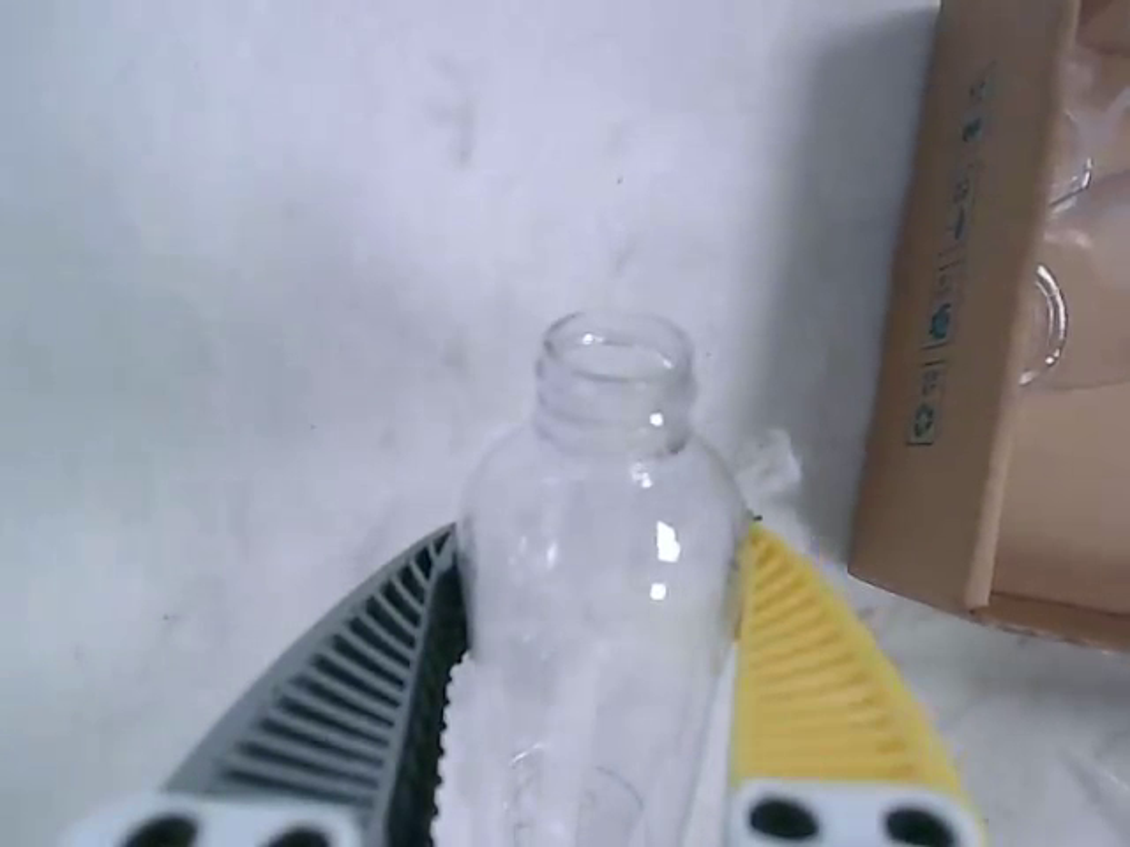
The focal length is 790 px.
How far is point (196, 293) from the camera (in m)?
0.193
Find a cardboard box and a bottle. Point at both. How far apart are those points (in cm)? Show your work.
Cardboard box: at (994, 512), depth ≈ 14.6 cm
Bottle: at (574, 639), depth ≈ 11.5 cm
Offset in the image plane ≈ 7.9 cm
Depth offset = 14.6 − 11.5 = 3.1 cm
Total distance = √(offset in the image plane² + depth offset²) = √(7.9² + 3.1²) = 8.5 cm
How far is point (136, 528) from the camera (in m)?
0.188
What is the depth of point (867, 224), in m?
0.205
